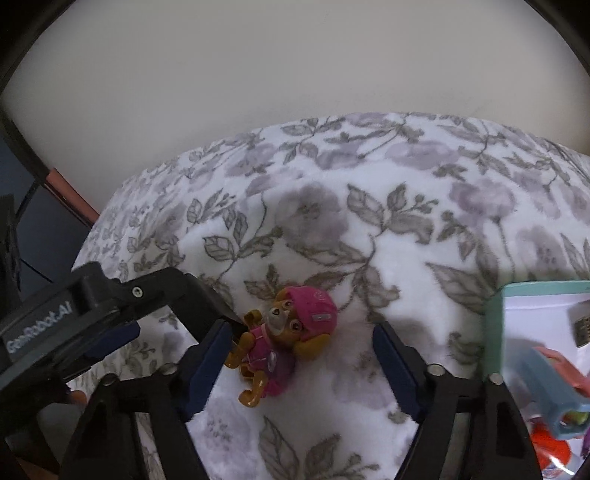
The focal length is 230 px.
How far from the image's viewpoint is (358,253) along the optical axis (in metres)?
0.159

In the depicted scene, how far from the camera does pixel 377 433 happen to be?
0.292ft

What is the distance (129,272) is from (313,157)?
28.7 centimetres

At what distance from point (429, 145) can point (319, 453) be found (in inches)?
10.97

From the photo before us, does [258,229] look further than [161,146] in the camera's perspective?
No

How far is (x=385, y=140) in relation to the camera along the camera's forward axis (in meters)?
0.221

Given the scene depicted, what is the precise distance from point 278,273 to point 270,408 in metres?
0.099

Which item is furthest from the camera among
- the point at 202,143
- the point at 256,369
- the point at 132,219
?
the point at 202,143

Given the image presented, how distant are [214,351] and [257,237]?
129mm

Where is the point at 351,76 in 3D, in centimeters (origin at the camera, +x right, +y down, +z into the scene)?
(7.3, -22.0, 24.4)

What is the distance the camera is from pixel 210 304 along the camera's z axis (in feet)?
0.443

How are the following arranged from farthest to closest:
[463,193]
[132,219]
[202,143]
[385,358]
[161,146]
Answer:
[161,146]
[202,143]
[132,219]
[463,193]
[385,358]

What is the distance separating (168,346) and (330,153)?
0.834 feet

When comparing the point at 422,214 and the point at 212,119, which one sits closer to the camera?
the point at 422,214

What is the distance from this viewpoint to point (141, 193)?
412mm

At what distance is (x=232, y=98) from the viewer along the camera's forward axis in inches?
12.67

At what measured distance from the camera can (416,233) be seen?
5.92 inches

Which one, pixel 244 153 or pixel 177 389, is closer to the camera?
pixel 177 389

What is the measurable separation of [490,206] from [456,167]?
0.171 feet

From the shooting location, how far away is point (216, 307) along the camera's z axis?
5.30 inches

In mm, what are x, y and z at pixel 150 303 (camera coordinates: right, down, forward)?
(-67, 27, 88)

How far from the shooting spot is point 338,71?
24.5 centimetres

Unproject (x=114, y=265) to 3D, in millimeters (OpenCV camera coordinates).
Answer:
(-305, 34, 298)
